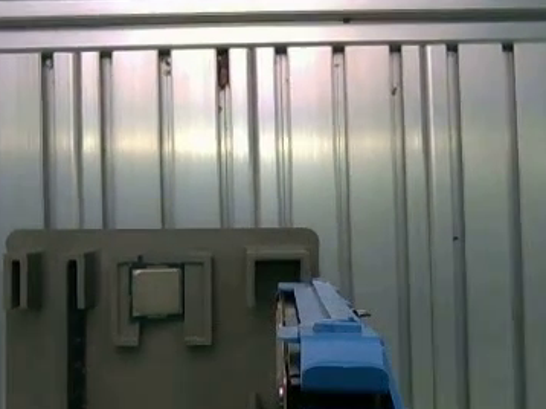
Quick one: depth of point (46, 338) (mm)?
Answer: 404
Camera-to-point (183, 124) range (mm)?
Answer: 418
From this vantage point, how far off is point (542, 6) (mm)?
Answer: 417
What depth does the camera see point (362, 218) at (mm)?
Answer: 417
